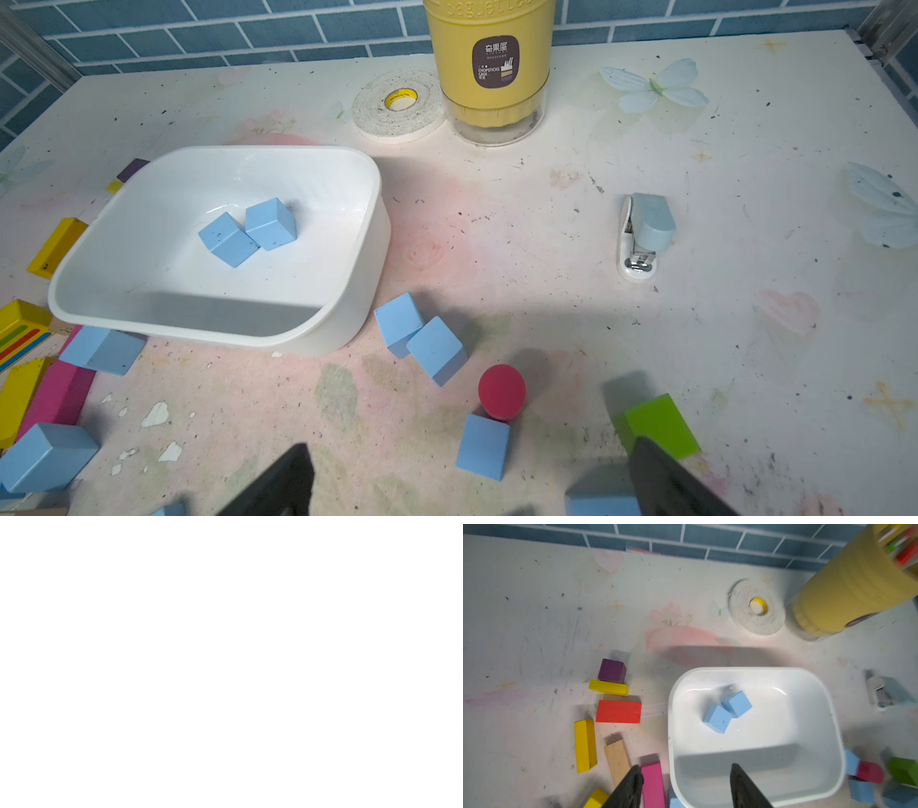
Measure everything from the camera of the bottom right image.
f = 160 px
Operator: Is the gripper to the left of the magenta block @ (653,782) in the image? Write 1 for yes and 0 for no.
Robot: 0
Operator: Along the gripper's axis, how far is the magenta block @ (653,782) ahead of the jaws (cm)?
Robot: Roughly 7.6 cm
